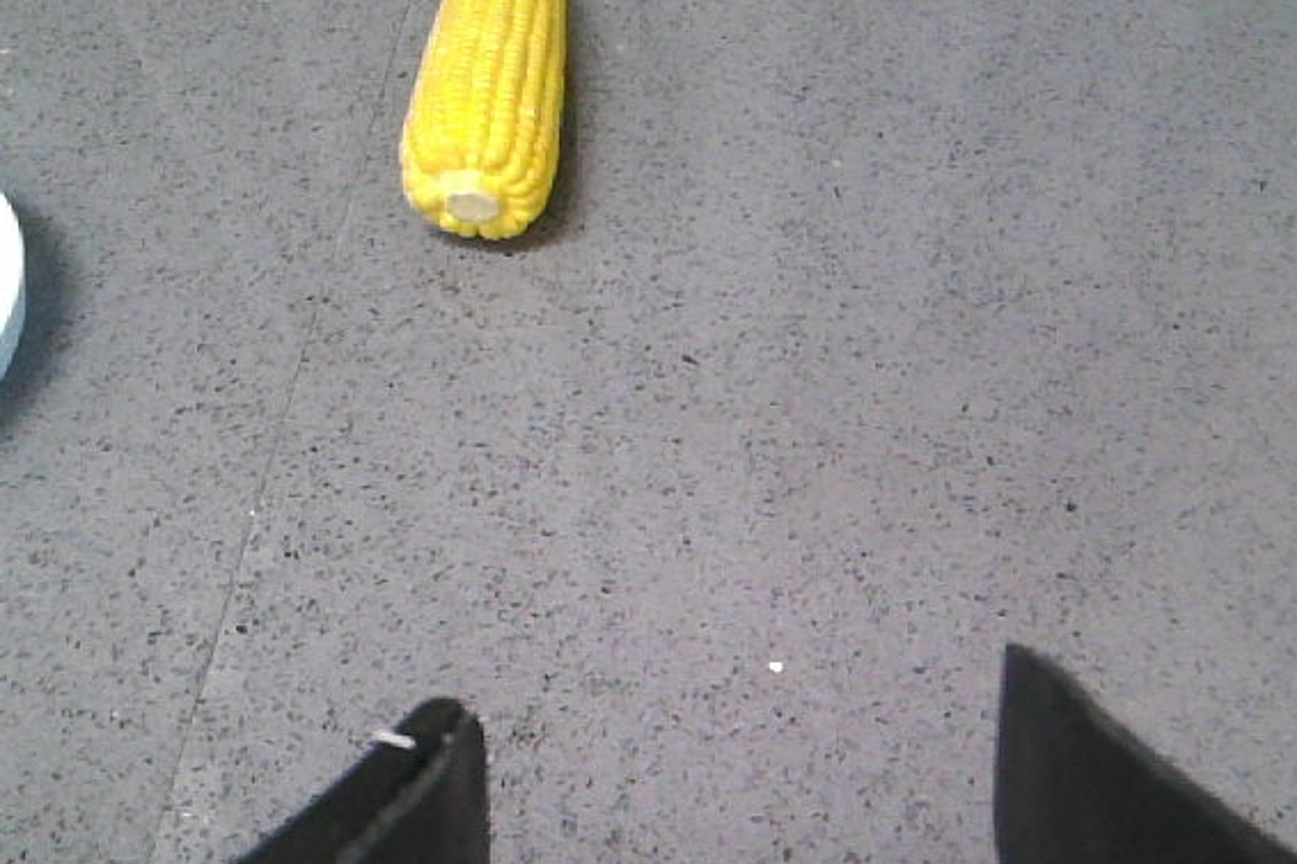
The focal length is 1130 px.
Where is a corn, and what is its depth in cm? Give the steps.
Location: (482, 134)
Edge pixels: (419, 81), (563, 92)
Span in the image = sqrt((563 - 419)^2 + (92 - 81)^2) = 144 px
Actual span: about 4.9 cm
Distance = focal length * actual span / span in the image = 1130 * 4.9 / 144 = 38.5 cm
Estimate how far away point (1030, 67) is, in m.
0.465
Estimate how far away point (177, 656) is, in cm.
29.9
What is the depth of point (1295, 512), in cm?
33.5
